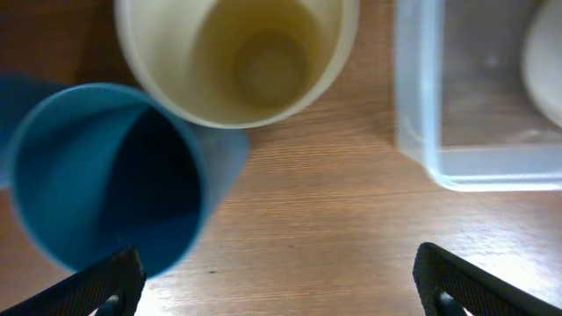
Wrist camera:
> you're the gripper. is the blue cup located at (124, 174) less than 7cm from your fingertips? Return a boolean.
False
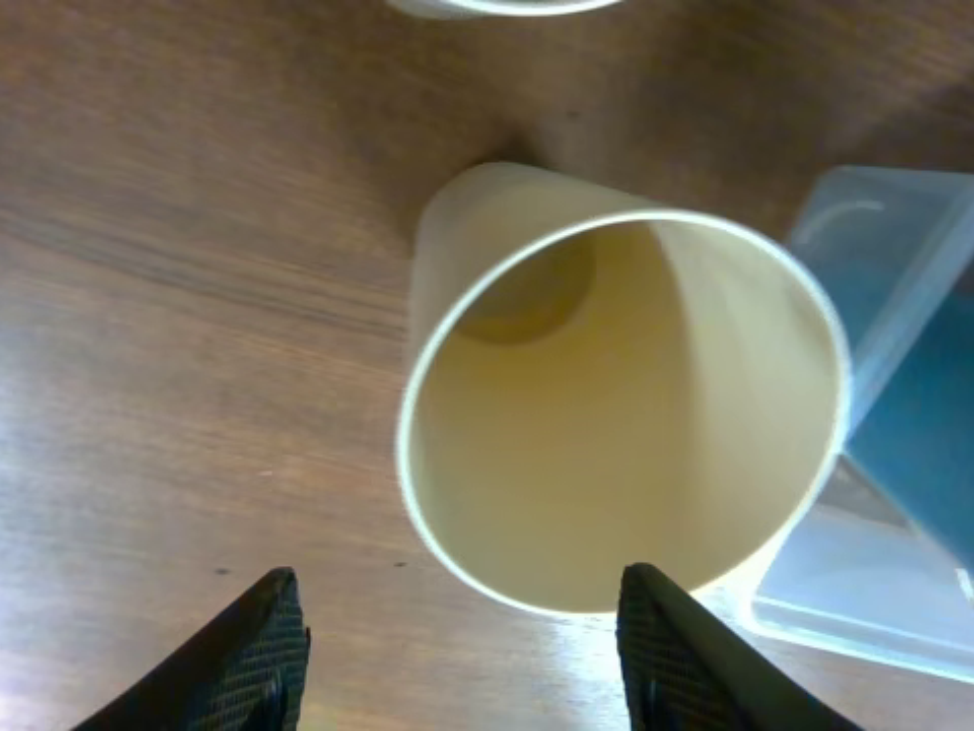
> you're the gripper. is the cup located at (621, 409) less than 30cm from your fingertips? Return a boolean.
True
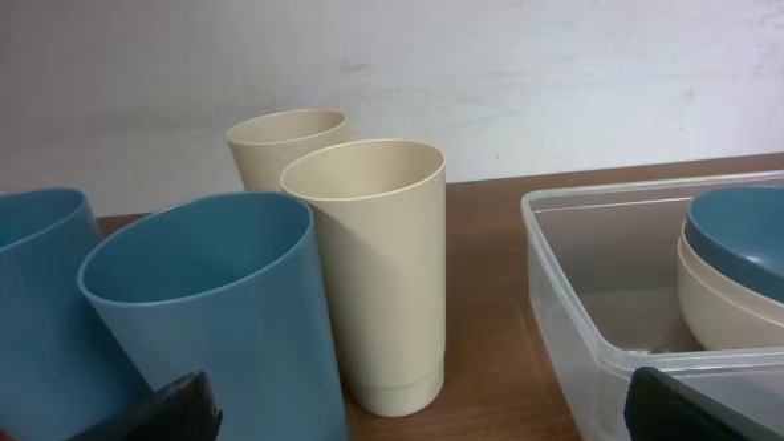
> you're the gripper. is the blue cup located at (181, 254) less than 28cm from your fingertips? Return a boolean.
True
